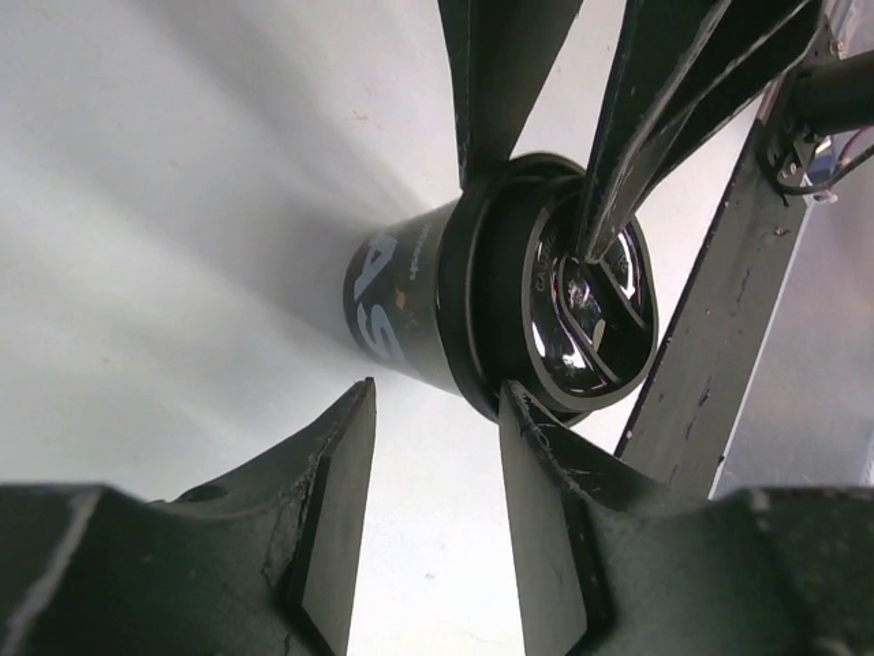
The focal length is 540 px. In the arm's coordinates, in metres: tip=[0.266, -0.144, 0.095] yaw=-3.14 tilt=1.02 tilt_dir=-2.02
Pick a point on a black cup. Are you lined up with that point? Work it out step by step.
Black cup: pixel (466, 299)
Going straight down, the gripper lands at: (307, 373)
Gap right in the picture ~ 0.007 m
Gap up in the picture ~ 0.026 m
Picture right, in the arm's axes = (cos(yaw), sin(yaw)) = (cos(-3.14), sin(-3.14)) = (-1.000, -0.002)
Picture up, in the arm's axes = (-sin(yaw), cos(yaw)) = (0.002, -1.000)
Move = gap right * picture right + gap up * picture up = 0.007 * (-1.000, -0.002) + 0.026 * (0.002, -1.000) = (-0.007, -0.026) m
Target = tip + move = (0.266, -0.144) + (-0.007, -0.026) = (0.259, -0.170) m
Distance to move = sqrt((-0.007)**2 + (-0.026)**2) = 0.027 m
Lined up (within 0.02 m)? 0.027 >= 0.02, so no
